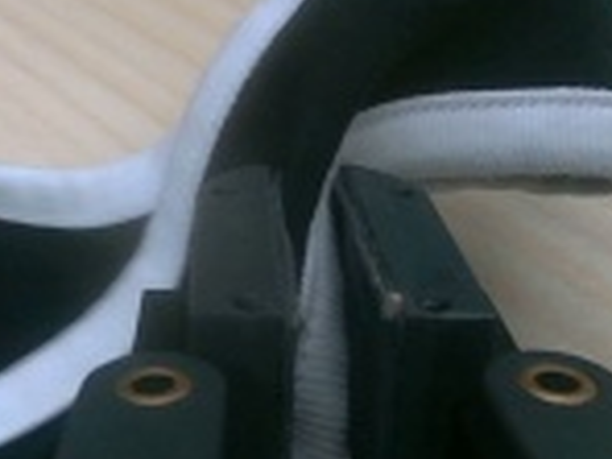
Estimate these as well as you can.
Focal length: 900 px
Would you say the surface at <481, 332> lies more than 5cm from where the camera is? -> Yep
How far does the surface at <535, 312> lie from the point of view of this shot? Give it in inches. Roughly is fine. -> 6in
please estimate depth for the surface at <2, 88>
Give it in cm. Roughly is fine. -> 18cm
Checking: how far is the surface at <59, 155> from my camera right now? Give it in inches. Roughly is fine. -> 7in
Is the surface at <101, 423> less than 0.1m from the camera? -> Yep
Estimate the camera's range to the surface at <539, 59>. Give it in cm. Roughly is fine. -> 13cm
